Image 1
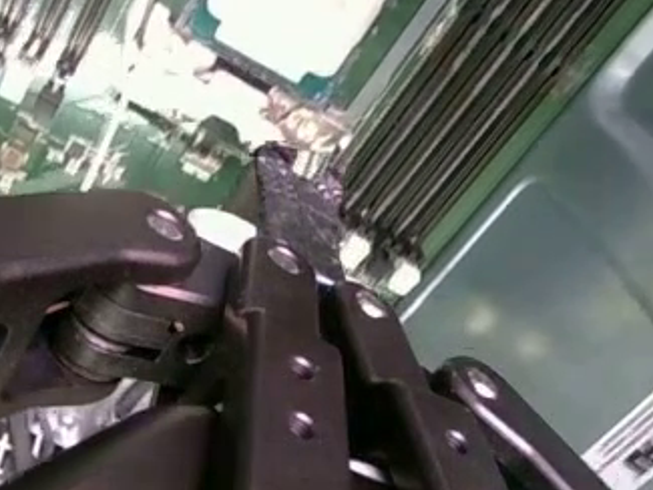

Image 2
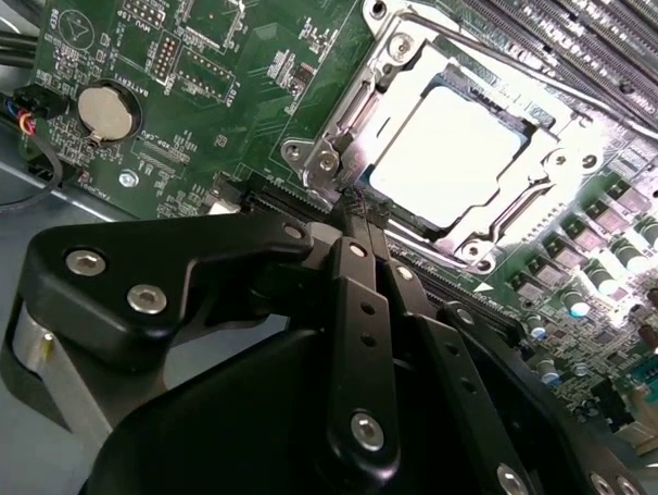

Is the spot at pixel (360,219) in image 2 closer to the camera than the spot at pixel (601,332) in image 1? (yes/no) Yes.
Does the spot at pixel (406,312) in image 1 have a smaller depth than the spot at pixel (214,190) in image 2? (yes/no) No.
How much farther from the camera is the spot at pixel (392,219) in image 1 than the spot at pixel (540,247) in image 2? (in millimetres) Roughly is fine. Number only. 85
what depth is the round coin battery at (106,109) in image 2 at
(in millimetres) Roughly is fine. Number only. 154
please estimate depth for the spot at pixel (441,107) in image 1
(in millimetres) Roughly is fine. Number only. 250
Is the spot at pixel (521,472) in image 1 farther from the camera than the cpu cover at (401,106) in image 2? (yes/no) No.
